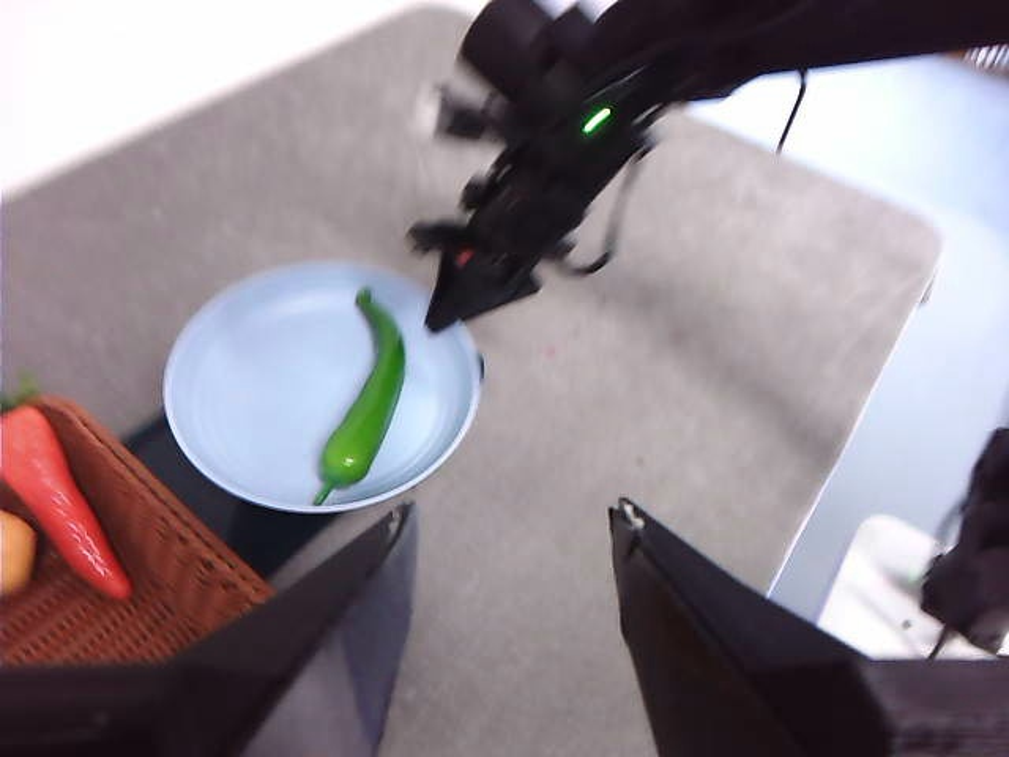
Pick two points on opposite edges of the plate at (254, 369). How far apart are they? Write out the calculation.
Physical size: about 23.9 cm
Edge pixels: (163, 387), (480, 387)
Size in the image = 480 - 163 = 317 px
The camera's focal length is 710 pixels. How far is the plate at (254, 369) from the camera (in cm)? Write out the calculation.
Distance = focal length * physical size / size in the image = 710 * 23.9 / 317 = 53.5 cm
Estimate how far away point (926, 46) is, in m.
0.340
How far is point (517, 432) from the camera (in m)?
0.579
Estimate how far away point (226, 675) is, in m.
0.065
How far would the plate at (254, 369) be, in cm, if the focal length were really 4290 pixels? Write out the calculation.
Distance = focal length * physical size / size in the image = 4290 * 23.9 / 317 = 323.4 cm
